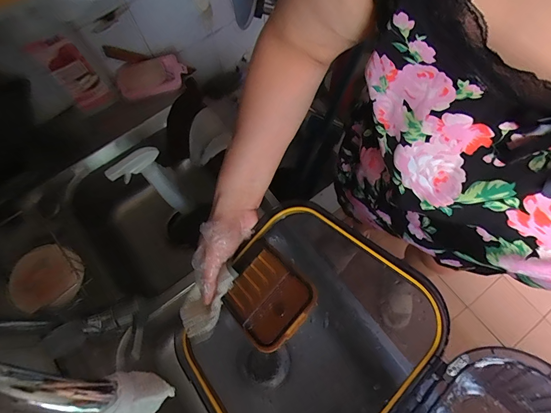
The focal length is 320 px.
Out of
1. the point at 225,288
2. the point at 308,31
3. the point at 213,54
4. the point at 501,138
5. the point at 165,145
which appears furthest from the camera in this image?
the point at 213,54

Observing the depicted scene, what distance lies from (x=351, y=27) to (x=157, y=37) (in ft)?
2.158

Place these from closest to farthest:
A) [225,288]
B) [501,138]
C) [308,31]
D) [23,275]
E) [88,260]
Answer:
[501,138] < [308,31] < [225,288] < [23,275] < [88,260]

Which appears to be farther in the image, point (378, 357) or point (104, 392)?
point (378, 357)

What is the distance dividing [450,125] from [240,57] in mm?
797

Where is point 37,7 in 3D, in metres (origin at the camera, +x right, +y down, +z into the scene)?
(-0.289, -0.242, 0.391)

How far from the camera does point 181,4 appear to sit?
2.307 feet

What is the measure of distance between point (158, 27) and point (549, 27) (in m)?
0.772

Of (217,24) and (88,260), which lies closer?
(88,260)

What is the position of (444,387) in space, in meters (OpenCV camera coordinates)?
(0.135, 0.144, 0.256)

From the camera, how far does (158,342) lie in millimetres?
628

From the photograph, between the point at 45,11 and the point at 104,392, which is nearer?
the point at 104,392

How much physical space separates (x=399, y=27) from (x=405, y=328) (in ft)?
4.009

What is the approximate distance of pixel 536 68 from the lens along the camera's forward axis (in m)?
0.194

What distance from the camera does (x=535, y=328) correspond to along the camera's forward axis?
1246mm

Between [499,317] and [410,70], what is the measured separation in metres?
1.423

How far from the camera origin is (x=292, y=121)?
404 millimetres

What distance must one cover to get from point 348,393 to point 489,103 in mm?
649

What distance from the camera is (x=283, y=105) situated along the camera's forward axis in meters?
0.382

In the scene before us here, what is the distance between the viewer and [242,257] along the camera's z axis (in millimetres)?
407

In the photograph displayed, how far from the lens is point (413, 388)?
0.271 meters

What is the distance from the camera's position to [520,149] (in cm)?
21.5

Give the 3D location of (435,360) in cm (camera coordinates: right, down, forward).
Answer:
(13.5, 13.0, 27.2)
